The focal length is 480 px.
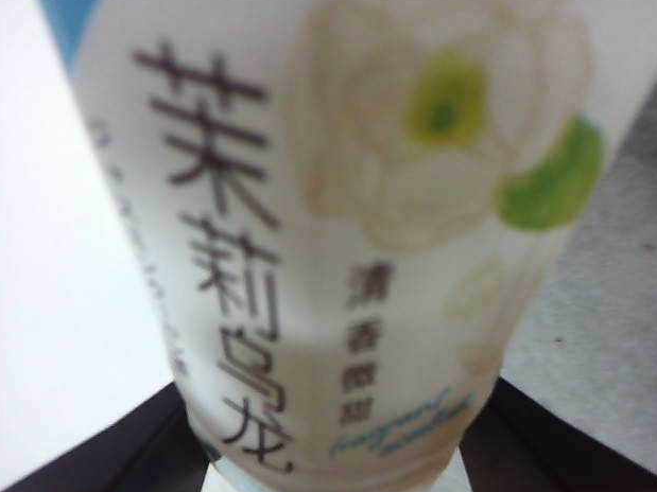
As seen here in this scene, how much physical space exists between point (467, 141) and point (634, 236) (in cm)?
21.5

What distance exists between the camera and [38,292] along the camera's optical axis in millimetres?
505

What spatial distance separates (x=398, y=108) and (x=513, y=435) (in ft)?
0.222

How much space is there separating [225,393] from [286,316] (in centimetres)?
2.1

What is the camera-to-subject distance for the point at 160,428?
8.6 cm

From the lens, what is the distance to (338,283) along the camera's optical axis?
41mm

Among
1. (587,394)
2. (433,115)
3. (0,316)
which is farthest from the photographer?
(0,316)

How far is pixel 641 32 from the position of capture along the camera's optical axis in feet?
0.564

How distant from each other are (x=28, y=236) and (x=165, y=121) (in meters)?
0.523

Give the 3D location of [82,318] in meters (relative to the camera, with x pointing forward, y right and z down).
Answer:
(0.533, -0.268, 0.079)

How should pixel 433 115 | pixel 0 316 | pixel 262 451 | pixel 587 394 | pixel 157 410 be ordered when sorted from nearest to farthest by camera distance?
pixel 433 115, pixel 262 451, pixel 157 410, pixel 587 394, pixel 0 316

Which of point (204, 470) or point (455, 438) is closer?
point (455, 438)

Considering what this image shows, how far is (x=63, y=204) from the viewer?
1.563 feet

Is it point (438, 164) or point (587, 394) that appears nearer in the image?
point (438, 164)

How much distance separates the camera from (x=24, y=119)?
44.2 cm

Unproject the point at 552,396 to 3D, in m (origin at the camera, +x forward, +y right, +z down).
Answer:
(0.276, 0.129, 0.086)

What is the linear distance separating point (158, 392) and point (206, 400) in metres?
0.039

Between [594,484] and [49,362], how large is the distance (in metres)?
0.596

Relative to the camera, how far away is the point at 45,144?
1.483 ft

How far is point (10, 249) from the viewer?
476 millimetres

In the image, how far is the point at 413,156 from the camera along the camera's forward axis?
0.038 metres

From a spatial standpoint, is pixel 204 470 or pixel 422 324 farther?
pixel 204 470

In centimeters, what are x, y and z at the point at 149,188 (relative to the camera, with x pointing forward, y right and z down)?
(4.1, -1.5, -0.5)
